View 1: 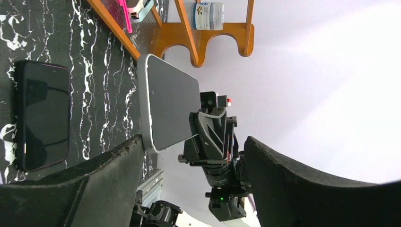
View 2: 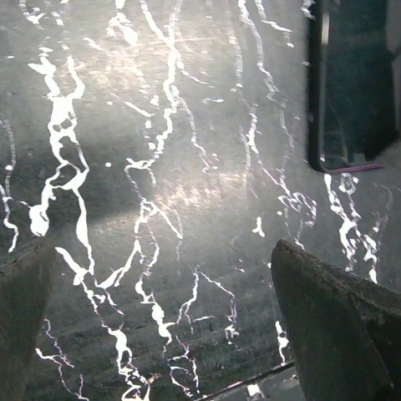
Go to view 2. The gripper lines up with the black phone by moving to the right.
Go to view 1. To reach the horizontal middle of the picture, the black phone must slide right.
